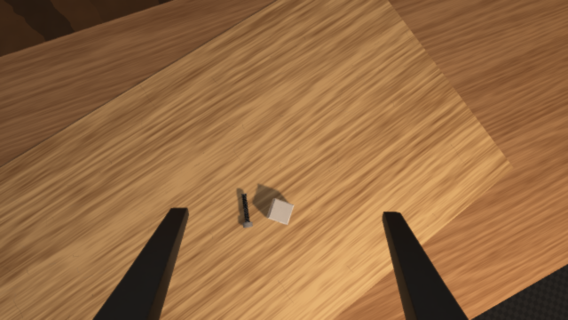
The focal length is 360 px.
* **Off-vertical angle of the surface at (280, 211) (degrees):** 90
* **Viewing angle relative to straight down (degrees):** 11
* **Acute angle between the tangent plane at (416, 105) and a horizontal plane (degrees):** 0
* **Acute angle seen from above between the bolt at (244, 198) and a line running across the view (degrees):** 82
